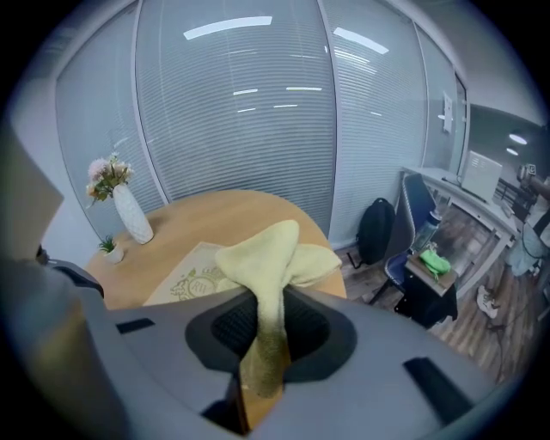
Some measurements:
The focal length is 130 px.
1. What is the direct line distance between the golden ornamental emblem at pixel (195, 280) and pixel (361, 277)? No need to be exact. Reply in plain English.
distance from the golden ornamental emblem at pixel (195, 280) to pixel (361, 277) is roughly 116 cm
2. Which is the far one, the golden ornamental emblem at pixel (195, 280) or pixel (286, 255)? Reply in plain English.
For the golden ornamental emblem at pixel (195, 280) versus pixel (286, 255), the deeper object is the golden ornamental emblem at pixel (195, 280).
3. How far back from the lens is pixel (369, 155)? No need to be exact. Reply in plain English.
The photo places pixel (369, 155) at a depth of 74 cm.
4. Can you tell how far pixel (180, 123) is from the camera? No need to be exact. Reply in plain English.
In camera coordinates, pixel (180, 123) has a depth of 48 cm.
